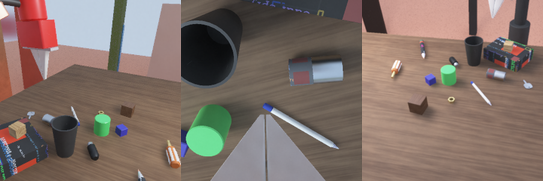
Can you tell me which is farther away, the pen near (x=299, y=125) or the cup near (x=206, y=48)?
The pen
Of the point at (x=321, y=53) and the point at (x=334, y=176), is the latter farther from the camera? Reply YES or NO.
YES
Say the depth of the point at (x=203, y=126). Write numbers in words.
Thirteen inches
